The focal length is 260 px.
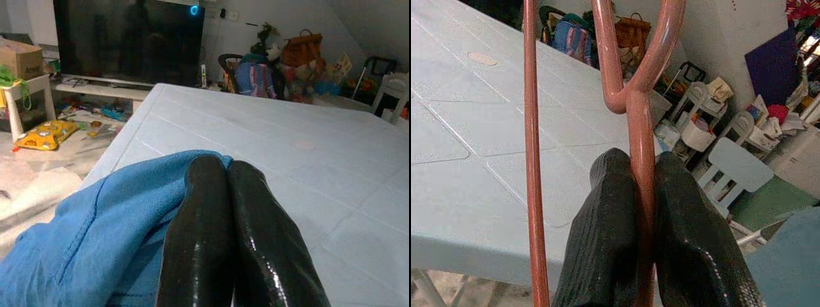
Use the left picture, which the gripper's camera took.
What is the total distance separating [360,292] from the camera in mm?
262

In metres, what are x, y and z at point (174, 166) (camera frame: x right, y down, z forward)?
(-0.015, 0.006, 0.120)

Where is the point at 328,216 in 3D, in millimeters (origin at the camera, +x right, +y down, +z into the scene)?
(172, 90, 374)

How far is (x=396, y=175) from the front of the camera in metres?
0.513

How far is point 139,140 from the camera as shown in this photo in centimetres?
52.1

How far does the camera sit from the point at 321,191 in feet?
1.412

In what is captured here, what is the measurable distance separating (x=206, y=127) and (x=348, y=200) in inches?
13.12

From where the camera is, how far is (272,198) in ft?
0.234

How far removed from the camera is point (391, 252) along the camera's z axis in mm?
319

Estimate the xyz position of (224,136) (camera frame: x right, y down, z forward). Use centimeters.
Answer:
(3.9, -3.7, 58.9)

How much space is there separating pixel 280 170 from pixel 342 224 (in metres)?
0.144

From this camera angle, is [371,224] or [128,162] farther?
[128,162]

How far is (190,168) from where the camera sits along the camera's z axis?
0.089 m

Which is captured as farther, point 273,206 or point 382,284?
point 382,284

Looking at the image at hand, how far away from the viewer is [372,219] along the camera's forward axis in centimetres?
37.6

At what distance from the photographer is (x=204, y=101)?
835 mm

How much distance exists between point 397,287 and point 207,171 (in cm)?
30.5

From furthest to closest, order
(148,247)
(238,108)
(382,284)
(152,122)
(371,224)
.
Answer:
1. (238,108)
2. (152,122)
3. (371,224)
4. (382,284)
5. (148,247)

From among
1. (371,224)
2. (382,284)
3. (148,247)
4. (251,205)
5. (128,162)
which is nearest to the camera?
(251,205)

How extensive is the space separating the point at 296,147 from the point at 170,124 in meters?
0.288

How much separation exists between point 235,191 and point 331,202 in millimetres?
383

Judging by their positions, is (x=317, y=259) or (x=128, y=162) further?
(x=128, y=162)

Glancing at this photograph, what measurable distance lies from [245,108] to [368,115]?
0.481m
